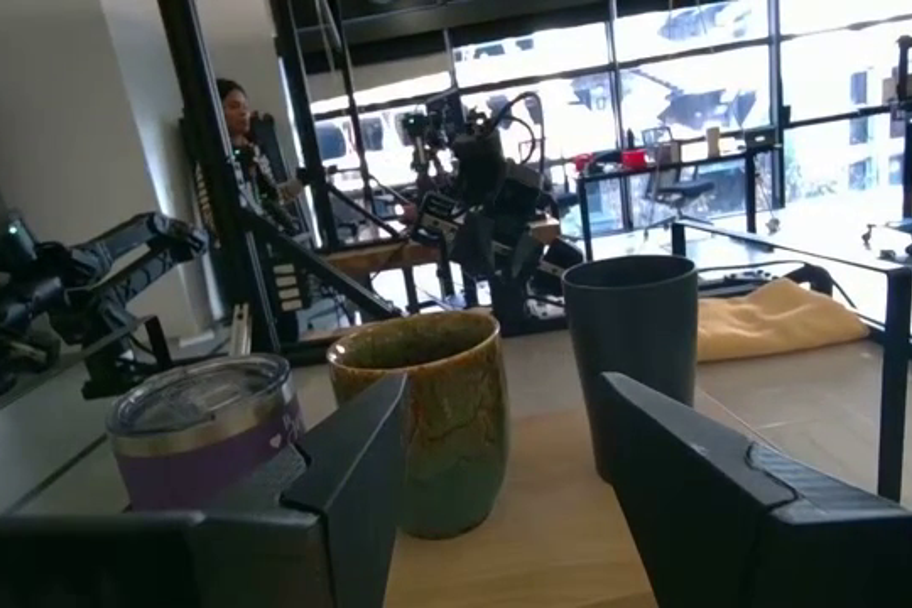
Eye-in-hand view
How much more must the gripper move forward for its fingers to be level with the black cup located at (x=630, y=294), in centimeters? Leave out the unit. 17.6
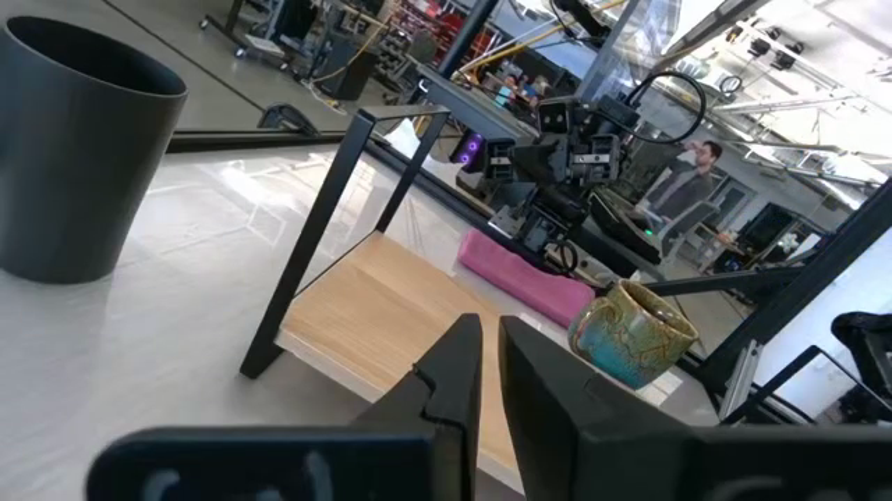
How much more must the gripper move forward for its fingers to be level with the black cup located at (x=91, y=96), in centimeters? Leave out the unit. 13.1
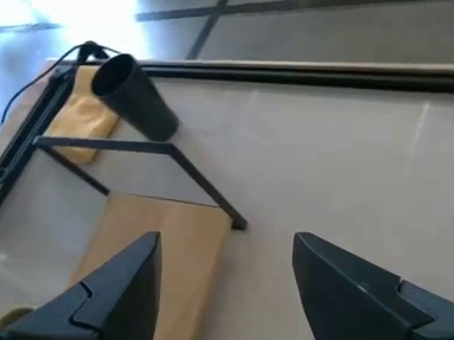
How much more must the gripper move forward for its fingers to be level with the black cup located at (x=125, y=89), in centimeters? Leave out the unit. 42.2
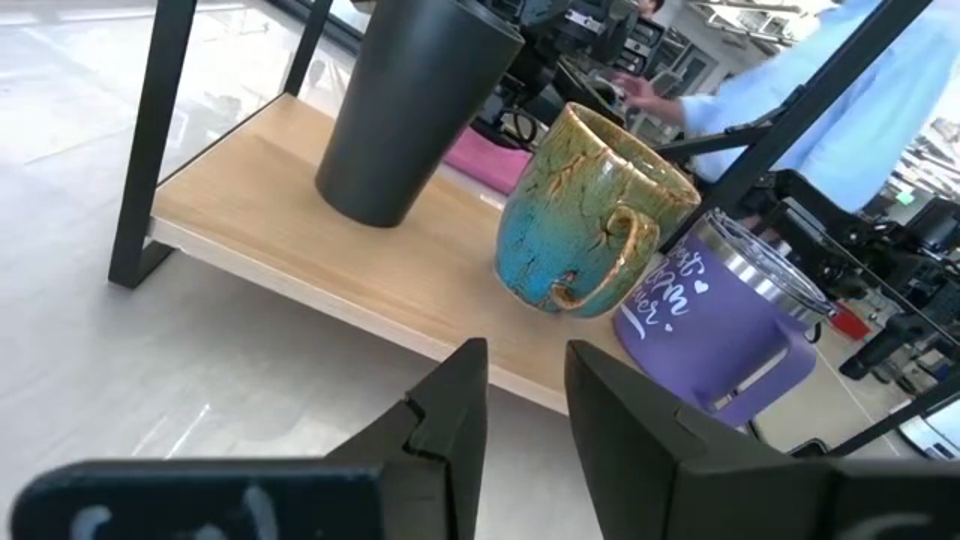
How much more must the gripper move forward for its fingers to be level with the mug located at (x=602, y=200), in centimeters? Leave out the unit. 15.2
